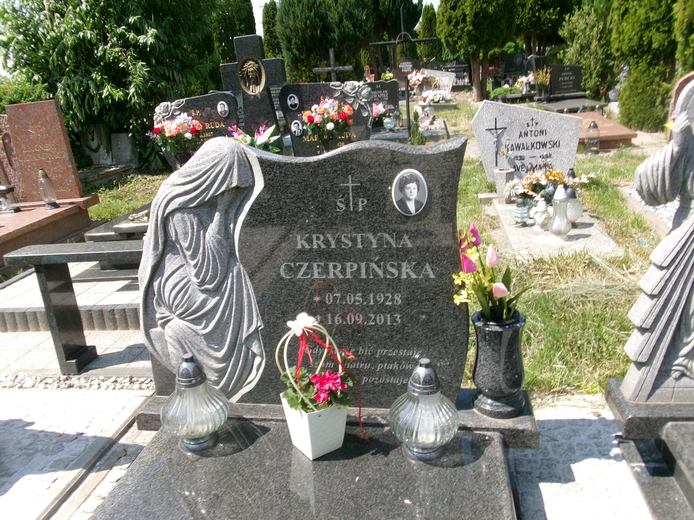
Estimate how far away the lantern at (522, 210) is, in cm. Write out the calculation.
Edge pixels: (522, 196), (520, 224)
Actual size ~ 18.0 cm
Size in the image = sqrt((522 - 520)**2 + (224 - 196)**2) = 28 px
Focal length ~ 560 px
Distance = focal length * actual size / size in the image = 560 * 18.0 / 28 = 360.0 cm
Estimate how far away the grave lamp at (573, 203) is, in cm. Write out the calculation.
Edge pixels: (573, 186), (574, 226)
Actual size ~ 27.0 cm
Size in the image = sqrt((574 - 573)**2 + (226 - 186)**2) = 40 px
Distance = focal length * actual size / size in the image = 560 * 27.0 / 40 = 378.0 cm
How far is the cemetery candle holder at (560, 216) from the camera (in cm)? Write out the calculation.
Edge pixels: (563, 186), (555, 235)
Actual size ~ 29.4 cm
Size in the image = sqrt((563 - 555)**2 + (235 - 186)**2) = 50 px
Distance = focal length * actual size / size in the image = 560 * 29.4 / 50 = 329.3 cm
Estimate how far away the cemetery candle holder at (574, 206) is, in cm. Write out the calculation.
Edge pixels: (573, 186), (574, 226)
Actual size ~ 26.9 cm
Size in the image = sqrt((574 - 573)**2 + (226 - 186)**2) = 40 px
Distance = focal length * actual size / size in the image = 560 * 26.9 / 40 = 376.6 cm
